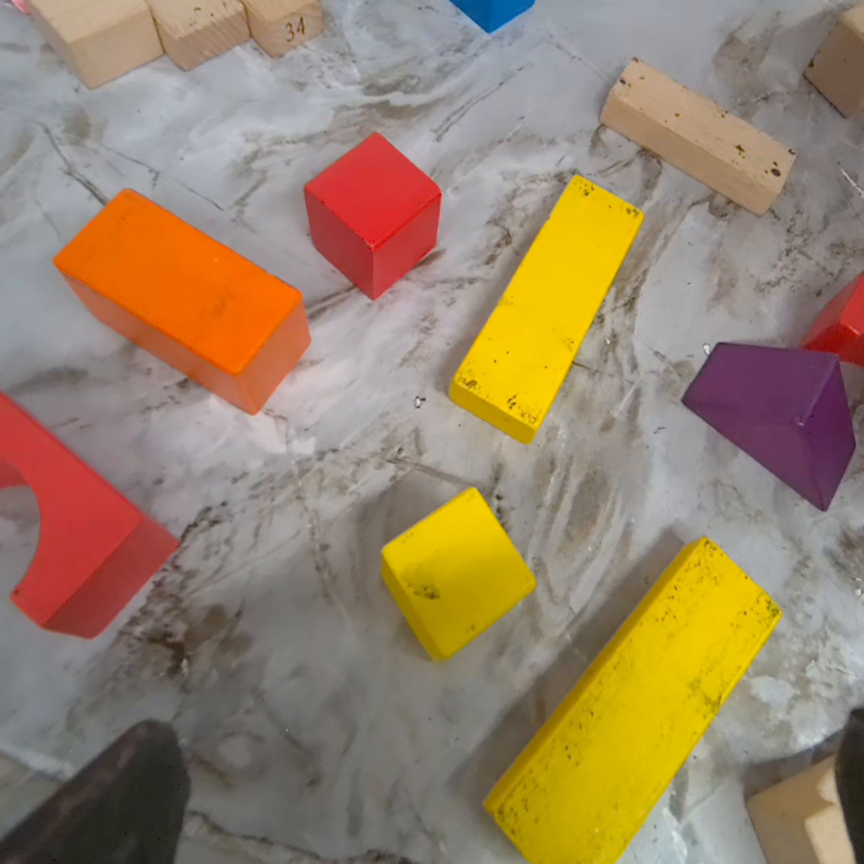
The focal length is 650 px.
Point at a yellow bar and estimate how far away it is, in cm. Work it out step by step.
Pixel: (577, 795)
Edges: (529, 861), (739, 568)
Span in the image = sqrt((739 - 529)^2 + (861 - 568)^2) = 360 px
Physical span: about 8.6 cm
Distance = focal length * physical span / span in the image = 650 * 8.6 / 360 = 15.5 cm
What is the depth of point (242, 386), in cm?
17.2
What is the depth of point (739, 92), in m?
0.278
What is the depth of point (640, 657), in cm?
16.8
